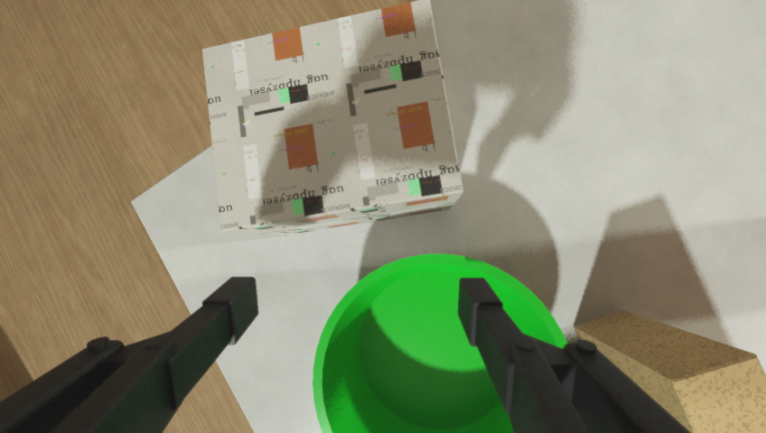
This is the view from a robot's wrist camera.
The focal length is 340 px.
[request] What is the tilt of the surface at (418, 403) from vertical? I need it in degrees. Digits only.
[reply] 90
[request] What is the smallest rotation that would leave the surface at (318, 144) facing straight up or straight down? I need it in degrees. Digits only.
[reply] 0
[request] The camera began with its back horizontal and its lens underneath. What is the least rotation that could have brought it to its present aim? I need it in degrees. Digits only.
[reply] 8
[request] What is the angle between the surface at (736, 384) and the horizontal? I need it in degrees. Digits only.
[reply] 0
